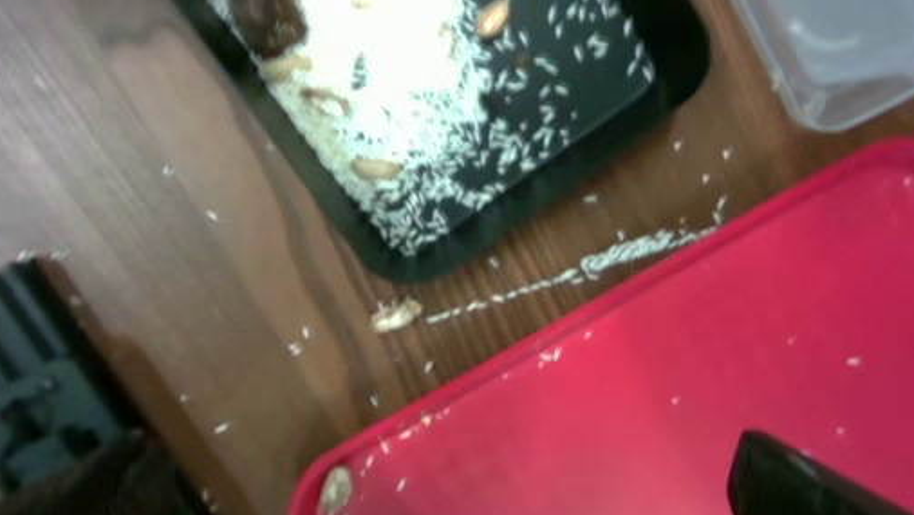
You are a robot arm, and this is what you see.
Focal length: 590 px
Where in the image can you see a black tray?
(631, 91)
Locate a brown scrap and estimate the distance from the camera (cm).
(396, 311), 30.7 centimetres
